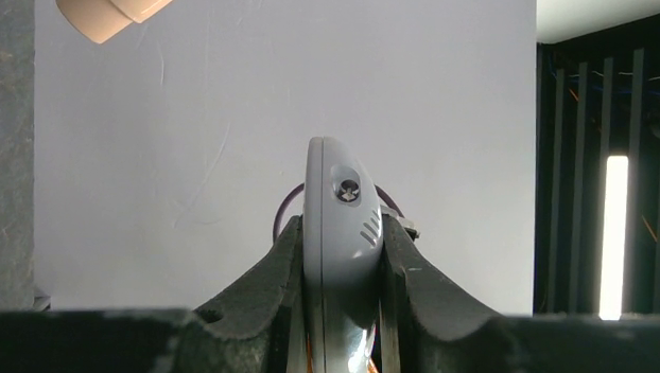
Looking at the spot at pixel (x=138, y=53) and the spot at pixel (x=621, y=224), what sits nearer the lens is the spot at pixel (x=138, y=53).
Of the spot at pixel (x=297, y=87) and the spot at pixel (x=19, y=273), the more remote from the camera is the spot at pixel (x=297, y=87).
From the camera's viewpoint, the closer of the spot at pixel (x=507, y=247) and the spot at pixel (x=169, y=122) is the spot at pixel (x=169, y=122).
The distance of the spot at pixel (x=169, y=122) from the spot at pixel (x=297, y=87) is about 9.0 inches.
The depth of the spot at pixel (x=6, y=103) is 22.0 inches.
